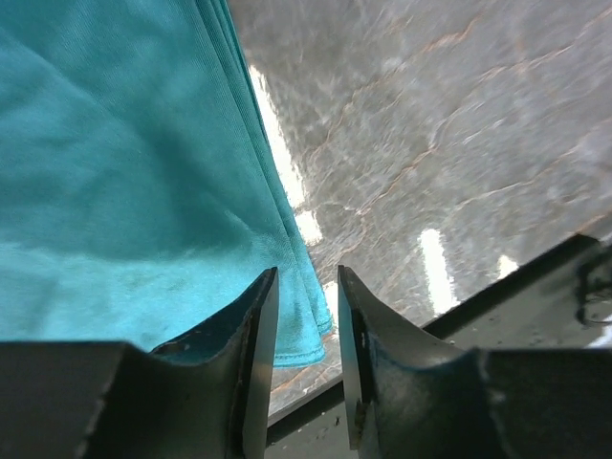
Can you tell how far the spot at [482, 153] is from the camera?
around 21.9 centimeters

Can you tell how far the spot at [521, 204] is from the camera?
around 24.7 centimeters

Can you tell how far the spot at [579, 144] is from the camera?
around 24.8 centimeters

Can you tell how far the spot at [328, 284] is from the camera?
around 21.0 centimeters

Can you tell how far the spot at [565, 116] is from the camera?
around 23.3 centimeters

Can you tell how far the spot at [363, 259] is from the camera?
around 21.3 centimeters

